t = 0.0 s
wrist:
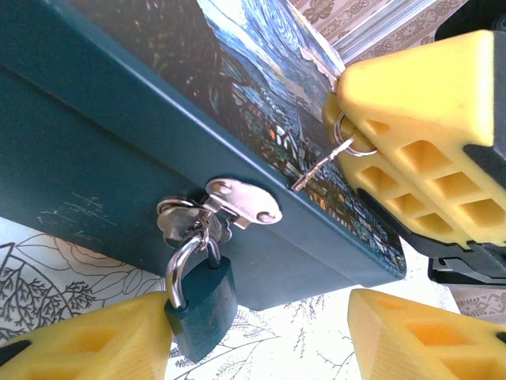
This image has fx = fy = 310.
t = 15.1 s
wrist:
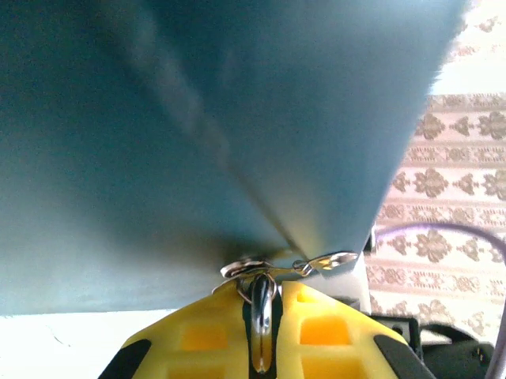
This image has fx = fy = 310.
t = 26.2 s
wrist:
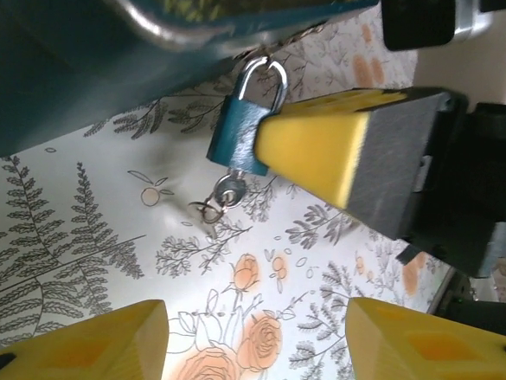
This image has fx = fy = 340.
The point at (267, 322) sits 181 mm from the camera.
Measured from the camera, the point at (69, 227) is 117 mm away.
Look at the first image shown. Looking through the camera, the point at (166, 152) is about 66 mm away.
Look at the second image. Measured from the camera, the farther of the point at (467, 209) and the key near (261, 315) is the point at (467, 209).
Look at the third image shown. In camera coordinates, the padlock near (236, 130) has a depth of 119 mm.
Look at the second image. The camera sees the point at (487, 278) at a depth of 600 mm.
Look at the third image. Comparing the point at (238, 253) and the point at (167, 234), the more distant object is the point at (238, 253).
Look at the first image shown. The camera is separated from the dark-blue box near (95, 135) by 68 mm.
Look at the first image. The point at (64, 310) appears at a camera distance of 92 mm.
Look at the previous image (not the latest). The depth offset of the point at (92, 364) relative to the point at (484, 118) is -554 mm.
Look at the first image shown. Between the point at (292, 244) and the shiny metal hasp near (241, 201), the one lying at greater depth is the point at (292, 244).
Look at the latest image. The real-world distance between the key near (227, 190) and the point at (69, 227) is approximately 57 mm.
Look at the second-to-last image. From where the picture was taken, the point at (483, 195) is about 649 mm away.
